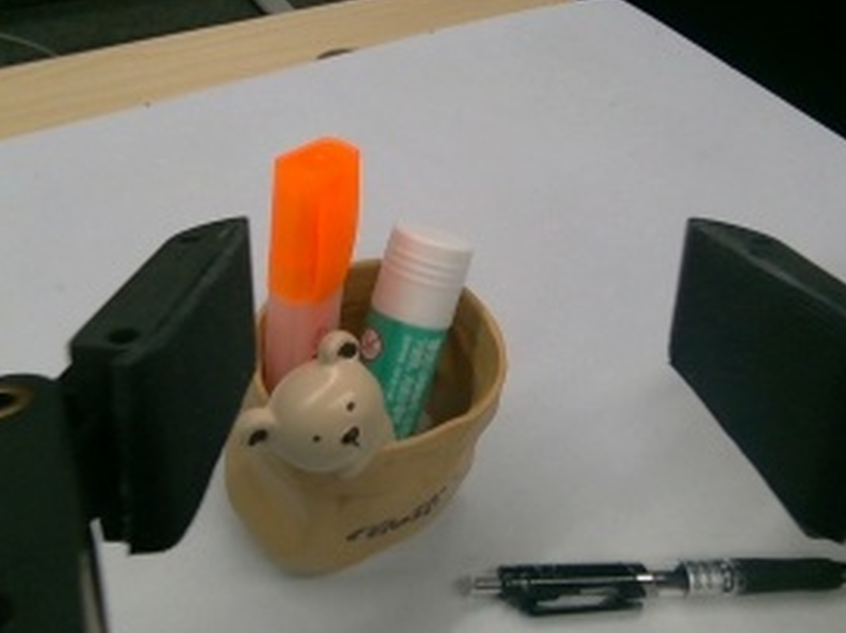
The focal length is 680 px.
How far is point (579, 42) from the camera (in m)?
0.496
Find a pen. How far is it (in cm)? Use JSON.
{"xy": [579, 587], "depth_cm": 22.5}
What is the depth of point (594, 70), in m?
0.472
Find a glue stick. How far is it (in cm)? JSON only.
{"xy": [429, 254], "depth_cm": 19.2}
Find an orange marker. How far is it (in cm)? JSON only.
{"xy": [316, 173], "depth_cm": 16.5}
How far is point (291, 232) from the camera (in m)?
0.169
